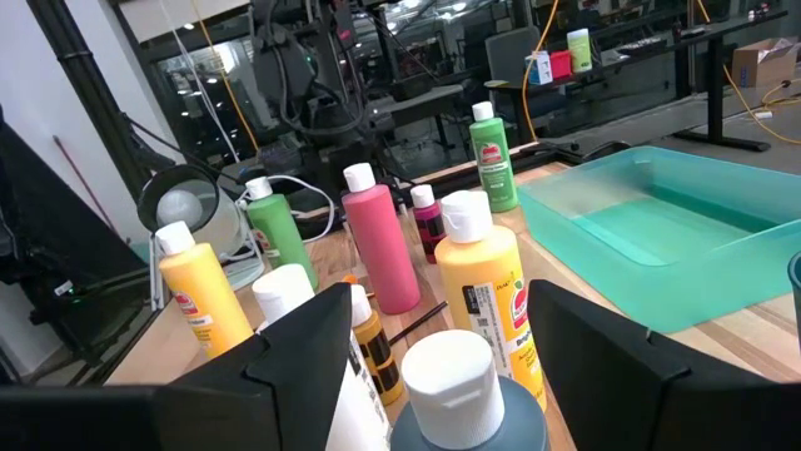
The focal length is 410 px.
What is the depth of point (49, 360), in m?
2.846
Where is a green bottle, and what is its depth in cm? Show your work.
Position in the image: (277, 232)
Edges: (261, 242), (297, 228)
Size in pixels = sqrt((297 - 261)^2 + (242 - 228)^2) = 39 px
Real size: about 4.8 cm
Distance from the camera = focal length * real size / size in pixels = 410 * 4.8 / 39 = 50.5 cm
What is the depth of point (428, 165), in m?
3.942
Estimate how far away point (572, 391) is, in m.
0.084
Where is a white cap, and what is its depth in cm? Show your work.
Position in the image: (448, 373)
Edges: (409, 401), (497, 380)
Size in pixels = sqrt((497 - 409)^2 + (401 - 380)^2) = 90 px
Real size: about 2.8 cm
Distance from the camera = focal length * real size / size in pixels = 410 * 2.8 / 90 = 12.8 cm
